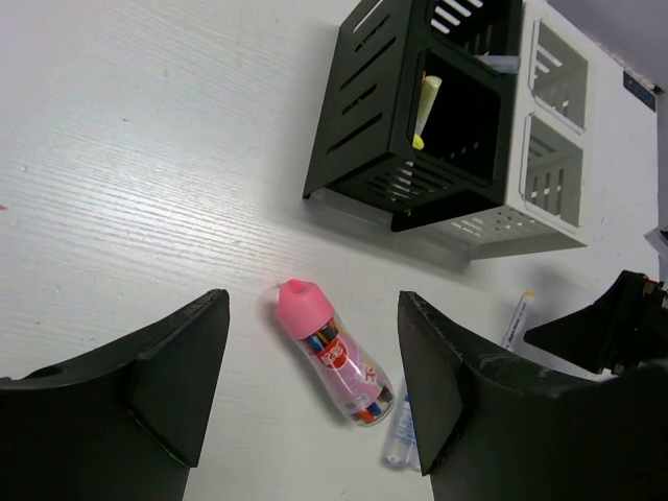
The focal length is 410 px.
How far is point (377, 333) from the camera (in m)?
0.391
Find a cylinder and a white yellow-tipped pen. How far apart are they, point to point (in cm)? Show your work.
Cylinder: at (334, 355), depth ~ 32.0 cm
White yellow-tipped pen: at (428, 104), depth ~ 29.6 cm
Gap in the image plane ~ 19.9 cm
Depth gap = 32.0 - 29.6 = 2.4 cm
Distance = sqrt(gap in the image plane**2 + depth gap**2) = sqrt(19.9**2 + 2.4**2) = 20.0 cm
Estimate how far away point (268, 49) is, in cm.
37.0
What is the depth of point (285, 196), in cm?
36.2
